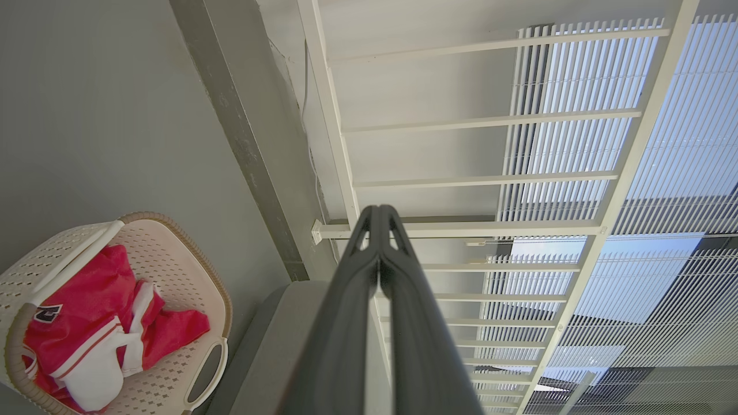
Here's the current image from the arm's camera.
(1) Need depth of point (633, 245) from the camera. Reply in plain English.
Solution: The photo places point (633, 245) at a depth of 1094 mm.
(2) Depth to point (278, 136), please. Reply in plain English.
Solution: From the viewpoint of this photo, point (278, 136) is 820 mm away.
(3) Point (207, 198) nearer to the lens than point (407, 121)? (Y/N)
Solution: Y
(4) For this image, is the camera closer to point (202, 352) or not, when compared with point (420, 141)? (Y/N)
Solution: Y
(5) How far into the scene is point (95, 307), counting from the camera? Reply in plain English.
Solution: The camera is separated from point (95, 307) by 317 mm.
